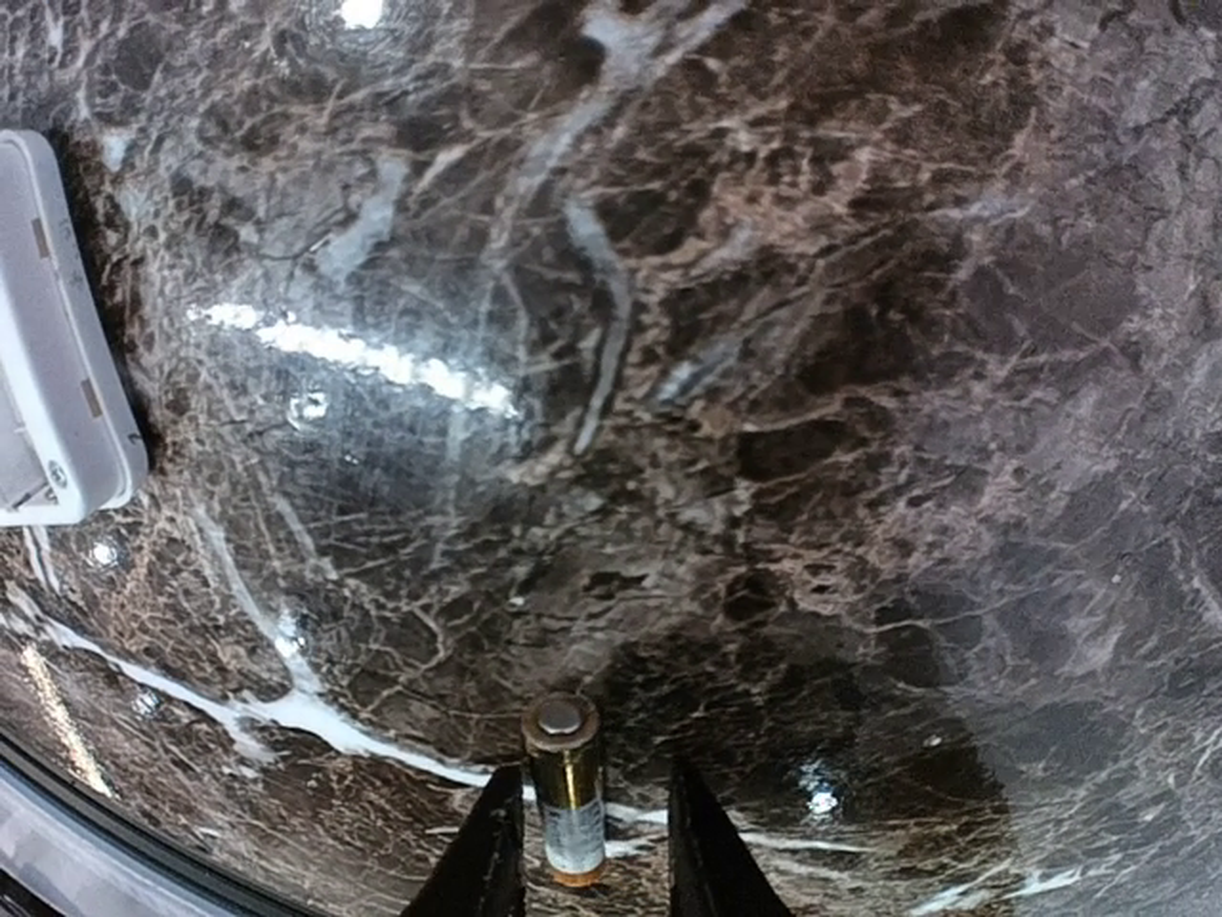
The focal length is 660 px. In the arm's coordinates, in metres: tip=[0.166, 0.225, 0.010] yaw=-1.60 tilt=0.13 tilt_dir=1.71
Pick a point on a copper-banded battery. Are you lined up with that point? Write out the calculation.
Copper-banded battery: pixel (562, 721)
Spot straight below the gripper: (595, 792)
Offset right in the picture ≈ -0.005 m
Offset up in the picture ≈ 0.019 m
Picture right, in the arm's axes = (cos(yaw), sin(yaw)) = (cos(-1.60), sin(-1.60)) = (-0.029, -1.000)
Picture up, in the arm's axes = (-sin(yaw), cos(yaw)) = (1.000, -0.029)
Move = offset right × picture right + offset up × picture up = -0.005 × (-0.029, -1.000) + 0.019 × (1.000, -0.029) = (0.019, 0.004) m
New position = tip + move = (0.166, 0.225) + (0.019, 0.004) = (0.185, 0.229) m
Length of the move = √(0.019² + 0.004²) = 0.019 m
Lined up (within 0.02 m)? 0.019 < 0.02, so yes
